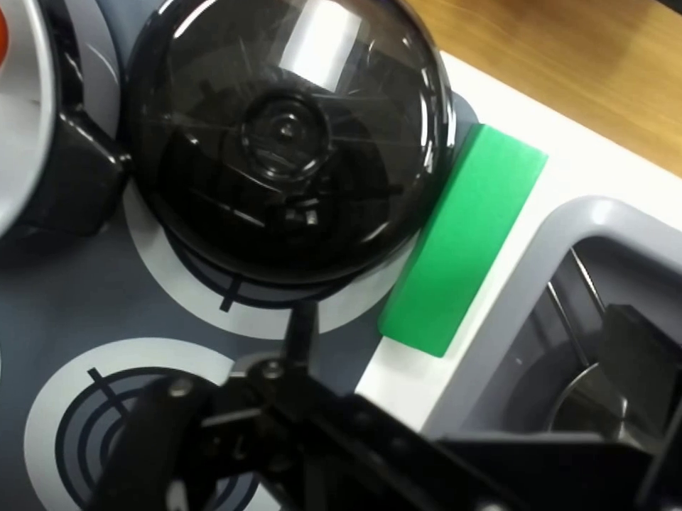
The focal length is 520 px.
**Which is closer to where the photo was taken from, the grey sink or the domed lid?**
The domed lid

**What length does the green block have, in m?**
0.09 metres

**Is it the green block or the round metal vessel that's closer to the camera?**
The green block

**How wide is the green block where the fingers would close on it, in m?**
0.03 metres

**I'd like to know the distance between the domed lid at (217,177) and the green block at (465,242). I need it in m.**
0.10 metres

